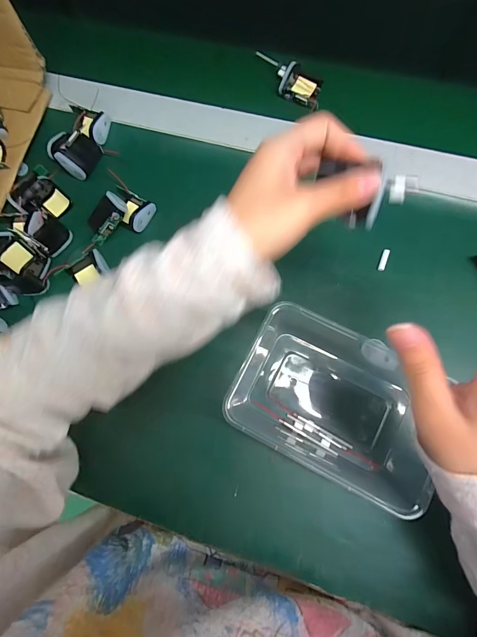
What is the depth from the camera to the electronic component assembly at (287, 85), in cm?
37.8
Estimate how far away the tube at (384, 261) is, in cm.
32.5
